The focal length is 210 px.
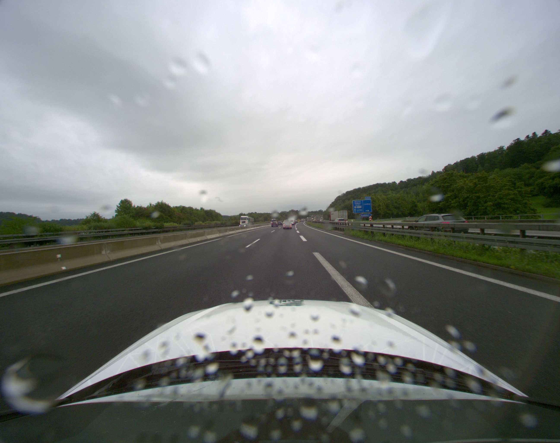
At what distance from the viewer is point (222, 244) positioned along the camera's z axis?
47.2ft

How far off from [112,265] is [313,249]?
8.81 metres

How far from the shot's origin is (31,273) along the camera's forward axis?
6.04m

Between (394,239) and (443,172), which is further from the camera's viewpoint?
(443,172)

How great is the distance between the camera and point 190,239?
16.1 meters

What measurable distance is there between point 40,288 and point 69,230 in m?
24.8

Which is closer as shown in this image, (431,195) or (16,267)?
(16,267)

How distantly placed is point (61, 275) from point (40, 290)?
201 centimetres

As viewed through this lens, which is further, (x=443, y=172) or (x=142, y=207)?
(x=142, y=207)

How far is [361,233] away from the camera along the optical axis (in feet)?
62.2

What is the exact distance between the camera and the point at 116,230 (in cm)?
2837

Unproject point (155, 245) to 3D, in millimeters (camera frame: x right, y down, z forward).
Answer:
(-7302, 1397, 11910)

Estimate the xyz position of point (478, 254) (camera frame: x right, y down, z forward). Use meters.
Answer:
(6.87, 1.21, 7.41)

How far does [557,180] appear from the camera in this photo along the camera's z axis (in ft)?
243

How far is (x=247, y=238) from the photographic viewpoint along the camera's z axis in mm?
19997

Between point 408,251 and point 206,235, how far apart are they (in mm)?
16079

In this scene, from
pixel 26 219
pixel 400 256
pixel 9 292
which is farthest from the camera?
pixel 26 219

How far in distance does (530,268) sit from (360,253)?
5012 millimetres

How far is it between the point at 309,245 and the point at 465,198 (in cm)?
3343

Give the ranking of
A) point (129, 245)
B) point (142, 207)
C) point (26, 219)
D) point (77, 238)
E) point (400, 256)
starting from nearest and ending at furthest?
point (400, 256)
point (129, 245)
point (26, 219)
point (77, 238)
point (142, 207)

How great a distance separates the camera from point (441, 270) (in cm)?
626

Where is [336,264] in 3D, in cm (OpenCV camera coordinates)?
(184, 153, 732)

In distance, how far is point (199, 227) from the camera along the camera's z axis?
52.9 meters
